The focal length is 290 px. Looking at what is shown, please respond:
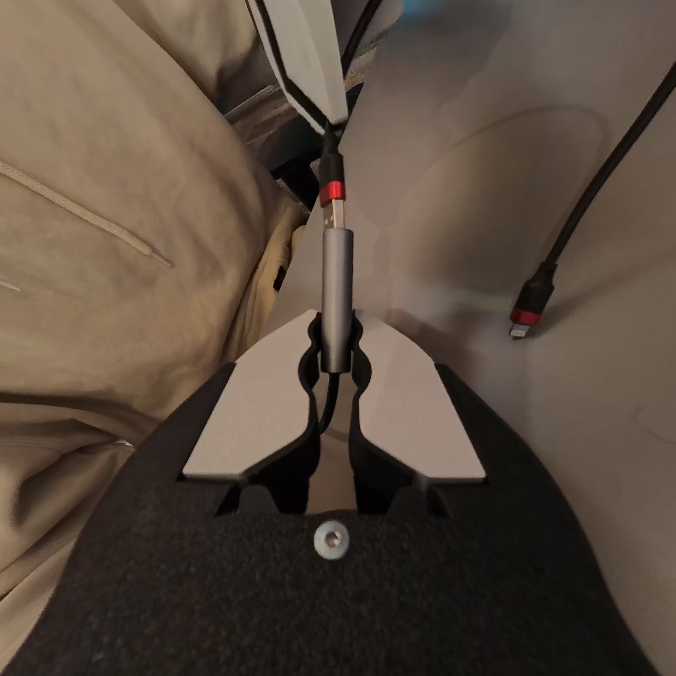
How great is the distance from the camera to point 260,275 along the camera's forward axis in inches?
15.09

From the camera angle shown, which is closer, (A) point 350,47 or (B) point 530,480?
(B) point 530,480

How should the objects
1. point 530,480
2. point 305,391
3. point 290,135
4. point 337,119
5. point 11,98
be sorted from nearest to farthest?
point 530,480, point 305,391, point 337,119, point 11,98, point 290,135

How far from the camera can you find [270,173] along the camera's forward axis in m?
0.424

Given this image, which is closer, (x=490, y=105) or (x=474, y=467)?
(x=474, y=467)

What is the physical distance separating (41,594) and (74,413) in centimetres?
14.0

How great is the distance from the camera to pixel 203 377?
0.353 meters

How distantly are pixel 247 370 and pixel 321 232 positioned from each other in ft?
0.615

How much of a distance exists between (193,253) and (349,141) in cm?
19.6

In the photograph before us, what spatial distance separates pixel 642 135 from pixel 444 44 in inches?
7.14

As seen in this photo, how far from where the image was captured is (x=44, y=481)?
24.9 cm

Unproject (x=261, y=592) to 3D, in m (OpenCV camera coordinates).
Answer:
(-0.011, 0.037, 0.044)

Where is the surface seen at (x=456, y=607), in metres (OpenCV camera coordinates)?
(0.017, 0.039, 0.043)

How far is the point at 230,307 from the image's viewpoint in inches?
14.02

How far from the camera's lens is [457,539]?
5.0cm

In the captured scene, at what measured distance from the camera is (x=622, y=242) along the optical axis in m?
0.123

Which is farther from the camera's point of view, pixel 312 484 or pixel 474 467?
pixel 312 484

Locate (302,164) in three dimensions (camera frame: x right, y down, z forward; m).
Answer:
(-0.053, -0.251, 0.424)

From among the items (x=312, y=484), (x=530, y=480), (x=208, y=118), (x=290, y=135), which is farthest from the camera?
(x=290, y=135)

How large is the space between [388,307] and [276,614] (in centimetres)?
15.8

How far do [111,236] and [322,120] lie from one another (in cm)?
24.7

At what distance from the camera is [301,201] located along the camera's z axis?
0.535 meters

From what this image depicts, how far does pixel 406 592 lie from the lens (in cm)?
4.4
